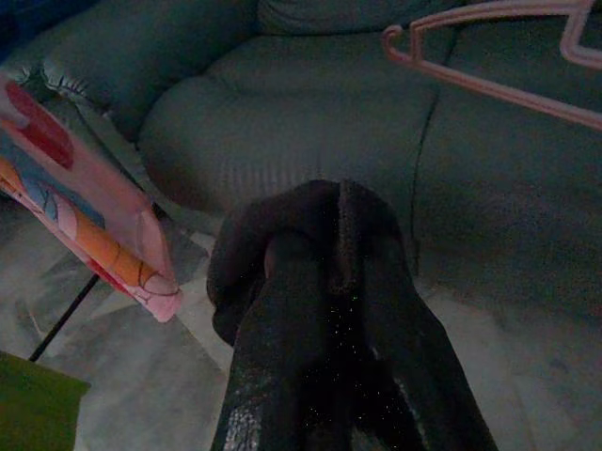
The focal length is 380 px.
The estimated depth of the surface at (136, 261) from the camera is 53.8 centimetres.
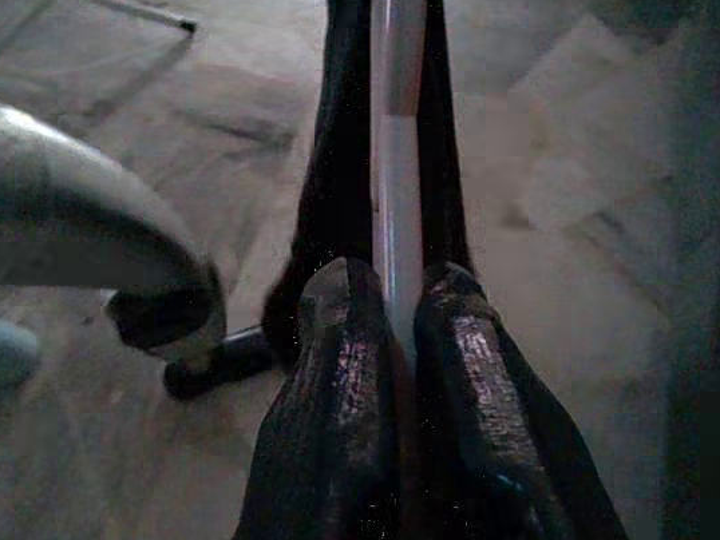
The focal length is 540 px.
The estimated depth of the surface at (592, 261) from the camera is 83.4 centimetres.
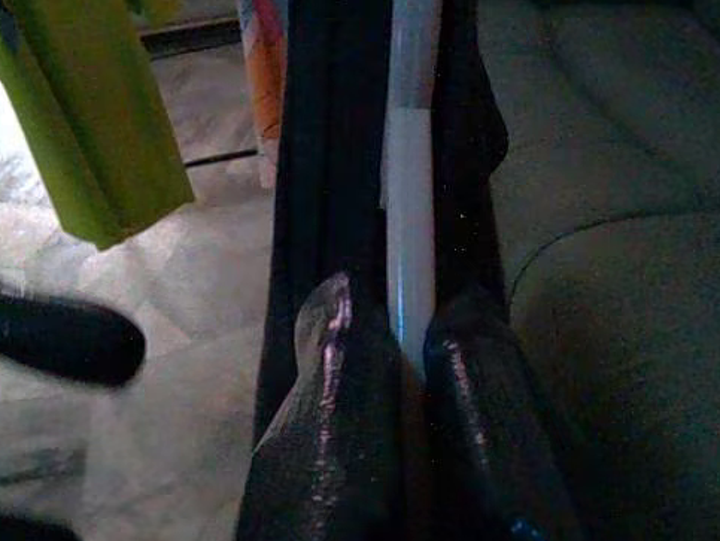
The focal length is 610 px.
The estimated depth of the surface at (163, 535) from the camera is 77.7 centimetres.
